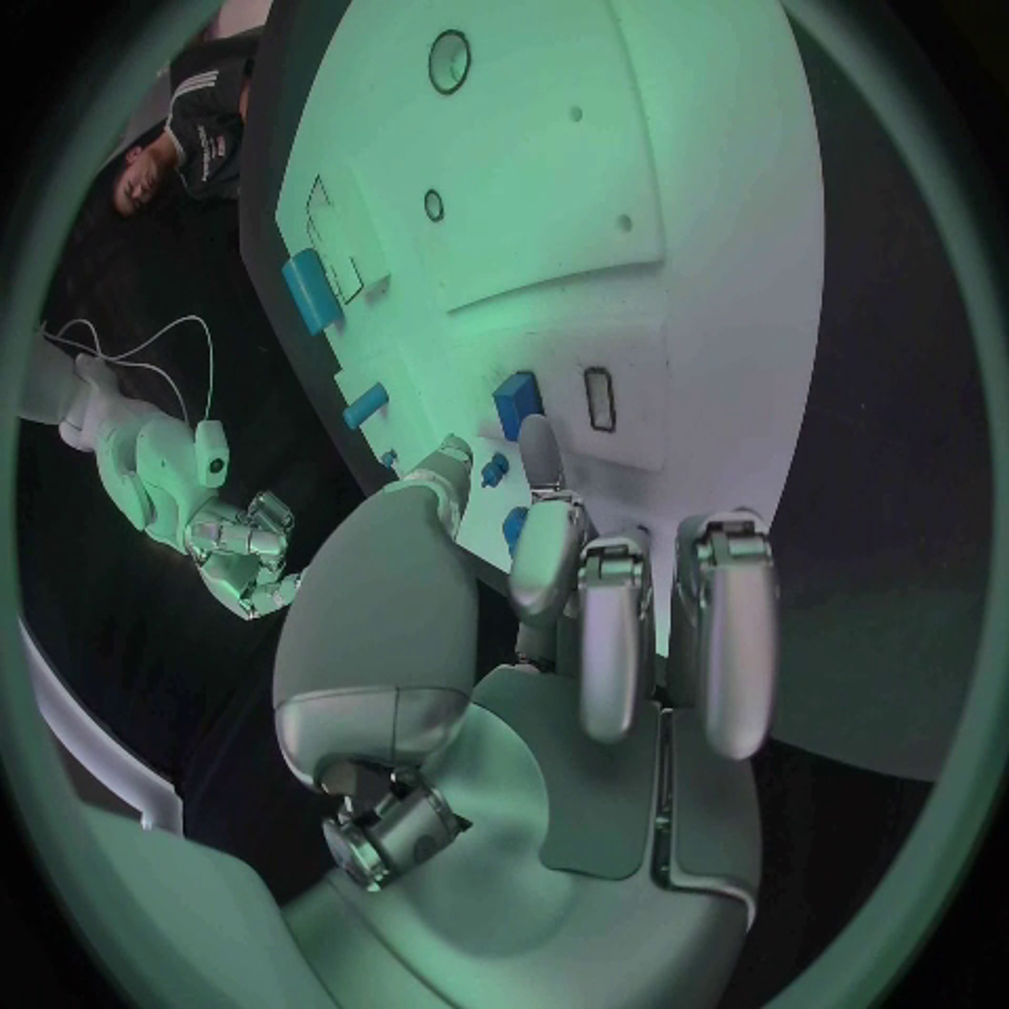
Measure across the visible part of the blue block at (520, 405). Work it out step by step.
True size ~ 1.9 cm
Endpoints: (499, 411), (540, 400)
Size in pixels = sqrt((540 - 499)**2 + (411 - 400)**2) = 42 px
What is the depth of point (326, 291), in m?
0.190
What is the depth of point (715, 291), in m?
0.065
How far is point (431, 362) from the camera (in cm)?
17.7
